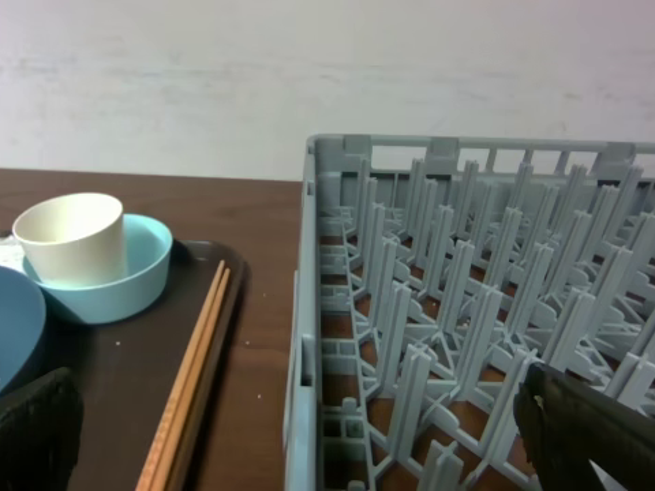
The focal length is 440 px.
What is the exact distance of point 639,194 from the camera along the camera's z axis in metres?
0.507

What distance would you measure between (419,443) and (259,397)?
0.105 metres

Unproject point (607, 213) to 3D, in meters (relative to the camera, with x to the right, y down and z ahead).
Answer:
(0.283, -0.033, 0.470)

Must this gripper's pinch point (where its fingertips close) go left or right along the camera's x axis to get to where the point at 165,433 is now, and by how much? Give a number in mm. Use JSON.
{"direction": "left", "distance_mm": 91}

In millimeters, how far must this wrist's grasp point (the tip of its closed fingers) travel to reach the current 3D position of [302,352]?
103

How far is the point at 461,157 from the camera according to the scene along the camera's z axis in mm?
512

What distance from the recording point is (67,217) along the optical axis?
333 millimetres

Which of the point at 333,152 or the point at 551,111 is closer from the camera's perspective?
the point at 333,152

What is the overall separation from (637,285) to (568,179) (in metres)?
0.139

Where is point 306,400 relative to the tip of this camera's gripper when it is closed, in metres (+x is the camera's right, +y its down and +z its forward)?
(-0.001, 0.027, 0.081)

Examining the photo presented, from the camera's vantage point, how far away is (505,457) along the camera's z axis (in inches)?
9.56

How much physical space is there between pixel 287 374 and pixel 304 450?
16.7 centimetres

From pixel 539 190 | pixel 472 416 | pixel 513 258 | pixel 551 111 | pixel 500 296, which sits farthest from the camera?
pixel 551 111

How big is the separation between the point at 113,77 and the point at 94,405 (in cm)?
44.0

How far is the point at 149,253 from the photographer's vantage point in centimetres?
38.8

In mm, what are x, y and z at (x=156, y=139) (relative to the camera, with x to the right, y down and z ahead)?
(-236, -145, 590)

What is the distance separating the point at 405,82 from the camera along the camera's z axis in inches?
21.70

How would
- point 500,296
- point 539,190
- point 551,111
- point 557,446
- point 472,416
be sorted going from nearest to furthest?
1. point 557,446
2. point 500,296
3. point 472,416
4. point 539,190
5. point 551,111

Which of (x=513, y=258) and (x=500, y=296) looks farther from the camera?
(x=513, y=258)

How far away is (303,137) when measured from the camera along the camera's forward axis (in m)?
0.586

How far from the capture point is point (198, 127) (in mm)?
581

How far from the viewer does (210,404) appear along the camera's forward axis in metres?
0.288

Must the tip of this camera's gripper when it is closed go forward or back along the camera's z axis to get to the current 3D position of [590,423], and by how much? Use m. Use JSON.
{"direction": "back", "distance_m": 0.018}

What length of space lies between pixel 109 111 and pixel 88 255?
0.351 metres

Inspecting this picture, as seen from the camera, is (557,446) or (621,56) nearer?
(557,446)

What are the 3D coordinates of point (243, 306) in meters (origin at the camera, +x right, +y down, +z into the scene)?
(-0.073, 0.052, 0.378)

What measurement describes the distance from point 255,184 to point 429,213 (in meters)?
0.253
